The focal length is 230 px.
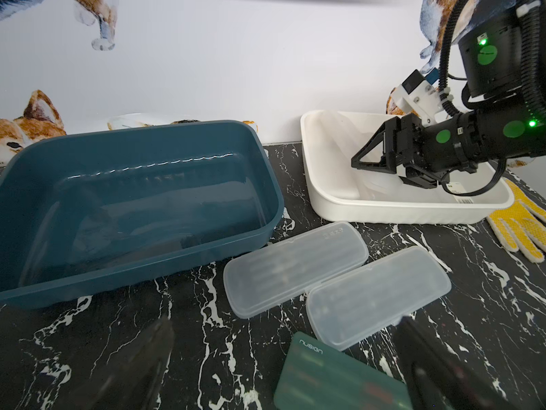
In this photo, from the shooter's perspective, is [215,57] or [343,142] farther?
[343,142]

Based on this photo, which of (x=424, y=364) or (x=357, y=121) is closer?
(x=424, y=364)

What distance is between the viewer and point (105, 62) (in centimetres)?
39.1

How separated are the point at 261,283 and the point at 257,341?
6.3 centimetres

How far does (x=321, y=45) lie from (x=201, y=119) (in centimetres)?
27.5

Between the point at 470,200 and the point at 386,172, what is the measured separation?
0.782ft

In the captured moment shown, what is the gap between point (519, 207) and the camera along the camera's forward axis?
0.426 meters

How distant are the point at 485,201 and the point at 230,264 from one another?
1.440 feet

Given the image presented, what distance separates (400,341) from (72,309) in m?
0.363

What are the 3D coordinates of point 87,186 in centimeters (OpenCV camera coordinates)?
(-31.0, -3.0, 40.4)

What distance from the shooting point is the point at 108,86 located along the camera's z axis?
1.364 feet

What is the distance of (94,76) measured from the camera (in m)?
0.402

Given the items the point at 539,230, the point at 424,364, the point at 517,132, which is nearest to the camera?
the point at 424,364

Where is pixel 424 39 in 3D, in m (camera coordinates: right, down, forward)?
(0.320, -0.326, 0.454)

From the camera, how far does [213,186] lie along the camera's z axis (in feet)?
1.387

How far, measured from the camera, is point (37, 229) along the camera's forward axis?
0.342m

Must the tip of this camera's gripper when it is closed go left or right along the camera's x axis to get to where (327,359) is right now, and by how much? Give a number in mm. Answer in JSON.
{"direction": "right", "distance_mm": 54}

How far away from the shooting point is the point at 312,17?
1.292 feet

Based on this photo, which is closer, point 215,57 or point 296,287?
point 296,287

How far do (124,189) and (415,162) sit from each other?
17.55 inches

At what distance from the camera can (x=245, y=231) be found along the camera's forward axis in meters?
0.367

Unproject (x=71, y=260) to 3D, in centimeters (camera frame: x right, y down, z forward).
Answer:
(-27.0, 7.0, 32.8)

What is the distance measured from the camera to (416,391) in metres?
0.083

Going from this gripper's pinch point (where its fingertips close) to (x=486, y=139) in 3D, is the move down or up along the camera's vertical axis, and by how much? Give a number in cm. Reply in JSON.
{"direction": "up", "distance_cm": 10.8}

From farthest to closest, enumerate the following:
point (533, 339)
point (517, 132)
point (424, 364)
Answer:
1. point (533, 339)
2. point (517, 132)
3. point (424, 364)

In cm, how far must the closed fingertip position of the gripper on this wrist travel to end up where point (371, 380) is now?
21.9

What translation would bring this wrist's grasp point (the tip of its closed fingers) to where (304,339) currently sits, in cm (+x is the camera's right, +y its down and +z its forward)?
(3.0, 9.4, 16.5)
